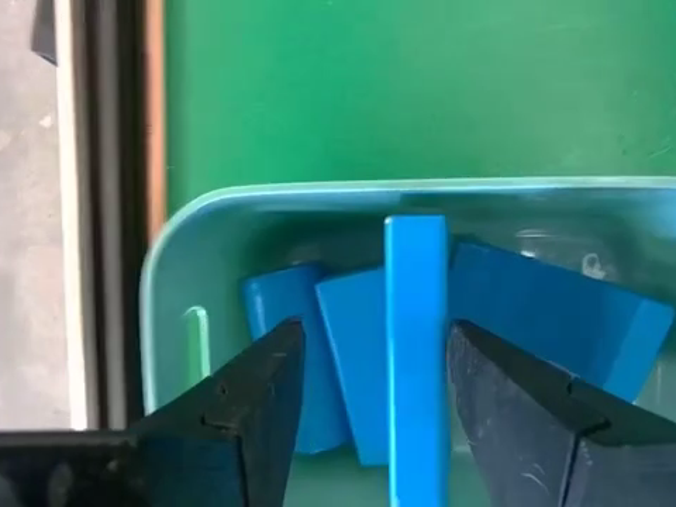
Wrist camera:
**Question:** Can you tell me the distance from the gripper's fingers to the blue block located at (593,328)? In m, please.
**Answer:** 0.064 m

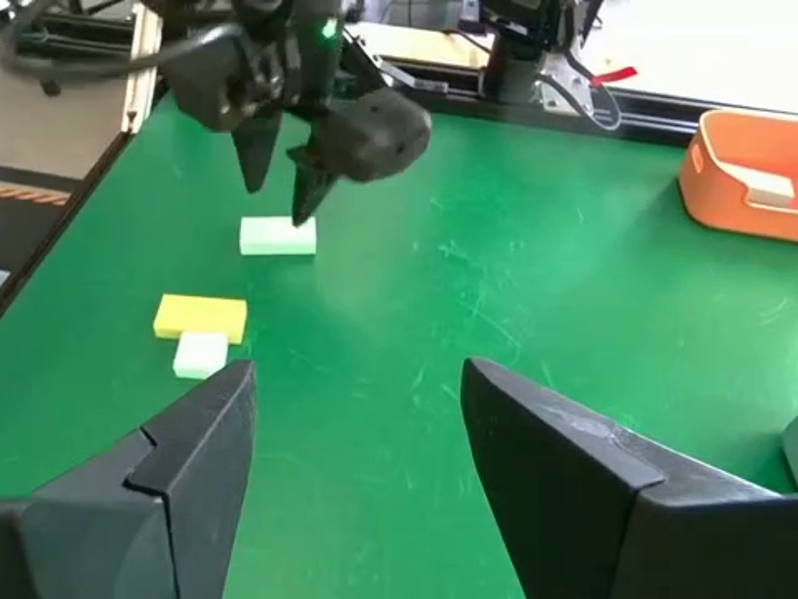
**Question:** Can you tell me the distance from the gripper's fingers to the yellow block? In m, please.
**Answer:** 0.290 m

